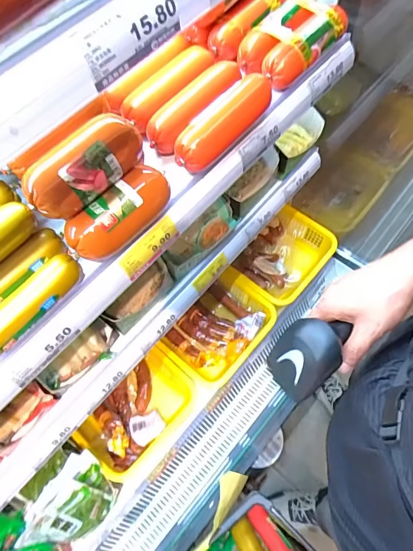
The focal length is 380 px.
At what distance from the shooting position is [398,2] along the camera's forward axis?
0.692 meters

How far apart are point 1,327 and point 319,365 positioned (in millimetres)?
340

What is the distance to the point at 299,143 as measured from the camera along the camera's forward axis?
805mm

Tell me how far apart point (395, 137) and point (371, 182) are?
0.781 feet

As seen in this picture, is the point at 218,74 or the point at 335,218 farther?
the point at 335,218

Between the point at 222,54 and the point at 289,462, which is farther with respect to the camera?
the point at 289,462

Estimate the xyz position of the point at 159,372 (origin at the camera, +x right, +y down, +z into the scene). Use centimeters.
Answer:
(-12.3, 25.1, 97.6)

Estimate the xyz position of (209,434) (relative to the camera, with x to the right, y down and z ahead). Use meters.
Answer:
(0.007, 0.431, 1.018)

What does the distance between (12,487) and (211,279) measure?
491 millimetres

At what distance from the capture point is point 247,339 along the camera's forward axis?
97.2cm

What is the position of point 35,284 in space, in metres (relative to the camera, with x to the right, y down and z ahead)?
(-0.187, 0.010, 0.412)

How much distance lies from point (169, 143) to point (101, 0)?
0.769 ft

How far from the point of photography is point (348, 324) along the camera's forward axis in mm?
422

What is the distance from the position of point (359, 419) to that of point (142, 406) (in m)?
0.653

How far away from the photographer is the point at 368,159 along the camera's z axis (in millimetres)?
1236

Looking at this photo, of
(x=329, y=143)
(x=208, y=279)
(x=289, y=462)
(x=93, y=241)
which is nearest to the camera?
(x=93, y=241)

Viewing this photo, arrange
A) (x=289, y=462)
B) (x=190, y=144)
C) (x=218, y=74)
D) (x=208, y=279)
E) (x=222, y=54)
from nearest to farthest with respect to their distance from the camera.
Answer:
(x=190, y=144) → (x=218, y=74) → (x=222, y=54) → (x=208, y=279) → (x=289, y=462)

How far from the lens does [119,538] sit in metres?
0.916

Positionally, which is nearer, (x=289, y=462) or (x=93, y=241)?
(x=93, y=241)

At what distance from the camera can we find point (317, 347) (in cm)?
41.4

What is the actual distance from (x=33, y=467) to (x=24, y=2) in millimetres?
655

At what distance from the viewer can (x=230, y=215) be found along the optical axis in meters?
0.710

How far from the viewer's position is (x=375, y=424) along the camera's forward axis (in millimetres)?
377
